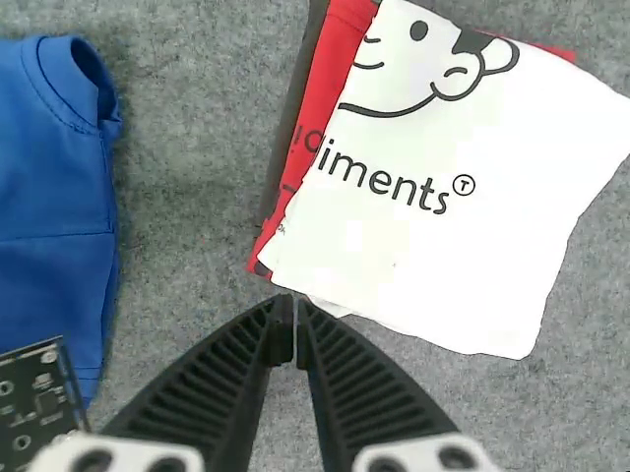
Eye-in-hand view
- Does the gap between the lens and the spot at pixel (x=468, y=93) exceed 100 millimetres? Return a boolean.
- true
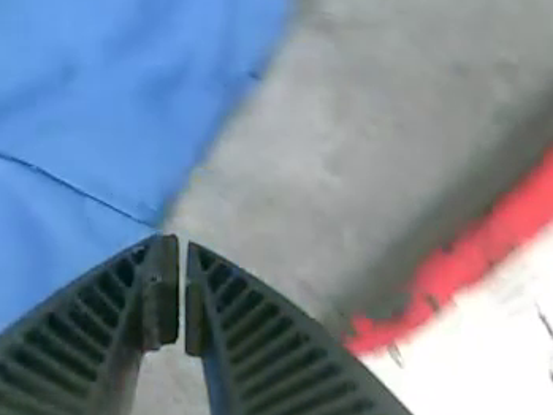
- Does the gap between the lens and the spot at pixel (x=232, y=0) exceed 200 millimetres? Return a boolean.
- true
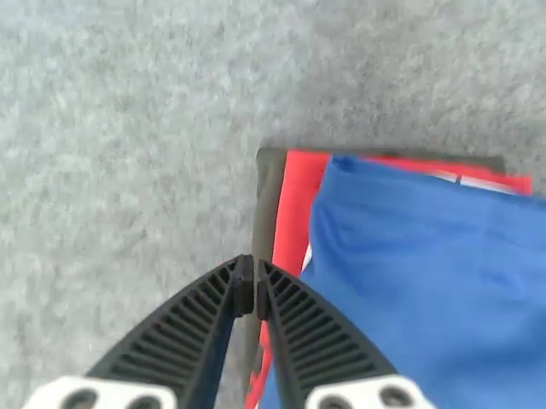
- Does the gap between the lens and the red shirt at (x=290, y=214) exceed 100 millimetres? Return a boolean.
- true
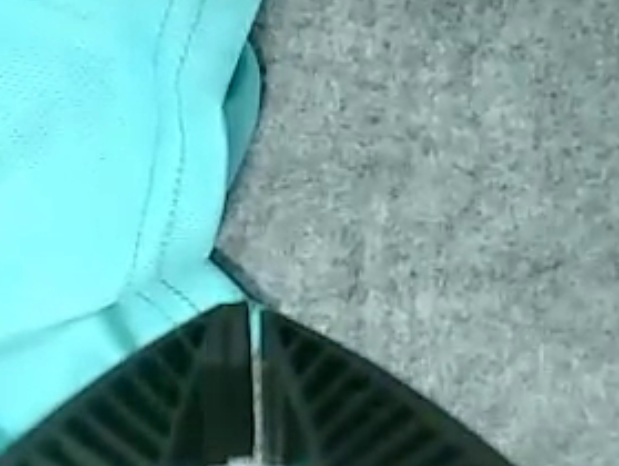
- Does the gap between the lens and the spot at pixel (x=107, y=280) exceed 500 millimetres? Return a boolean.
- false
